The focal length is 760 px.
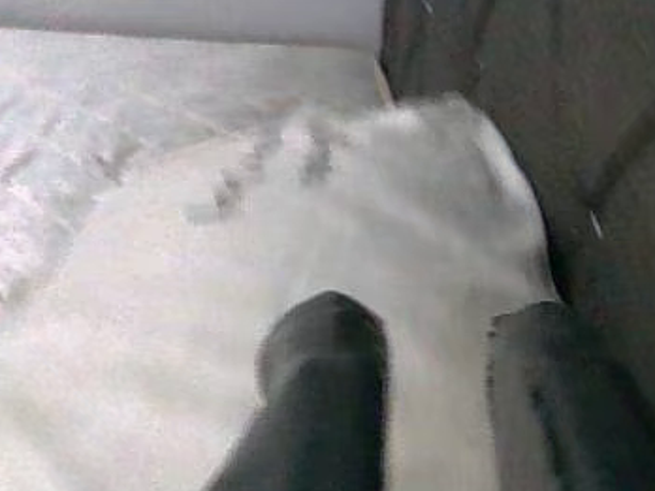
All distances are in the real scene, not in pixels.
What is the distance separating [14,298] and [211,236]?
31.0 cm

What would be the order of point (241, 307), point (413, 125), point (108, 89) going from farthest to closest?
1. point (108, 89)
2. point (413, 125)
3. point (241, 307)

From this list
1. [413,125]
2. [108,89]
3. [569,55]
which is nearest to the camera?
[569,55]

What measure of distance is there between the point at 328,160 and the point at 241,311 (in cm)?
13.9

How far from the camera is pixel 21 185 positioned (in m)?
0.784

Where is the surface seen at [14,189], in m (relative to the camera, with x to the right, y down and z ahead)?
(-0.306, -0.054, 0.774)

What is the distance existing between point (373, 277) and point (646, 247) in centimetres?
11.9

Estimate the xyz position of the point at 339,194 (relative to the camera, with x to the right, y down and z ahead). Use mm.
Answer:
(7, -26, 397)

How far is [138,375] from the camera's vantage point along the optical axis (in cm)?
29.1

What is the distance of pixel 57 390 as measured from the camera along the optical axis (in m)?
0.278

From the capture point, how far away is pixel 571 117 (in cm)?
42.1

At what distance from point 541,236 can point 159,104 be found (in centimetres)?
69.8

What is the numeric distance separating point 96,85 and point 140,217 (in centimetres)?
75.2

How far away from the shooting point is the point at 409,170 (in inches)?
17.13

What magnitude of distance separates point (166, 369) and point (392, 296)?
93mm

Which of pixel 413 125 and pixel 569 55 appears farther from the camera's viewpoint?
pixel 413 125

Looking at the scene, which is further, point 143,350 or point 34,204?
point 34,204

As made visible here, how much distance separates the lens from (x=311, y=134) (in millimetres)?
484

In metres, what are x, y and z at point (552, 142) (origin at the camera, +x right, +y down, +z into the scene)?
(0.134, -0.061, 0.449)

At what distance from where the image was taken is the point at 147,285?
33.3 centimetres

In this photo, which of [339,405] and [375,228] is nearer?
[339,405]

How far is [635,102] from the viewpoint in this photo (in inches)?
13.46

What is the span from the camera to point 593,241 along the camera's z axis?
1.243 feet
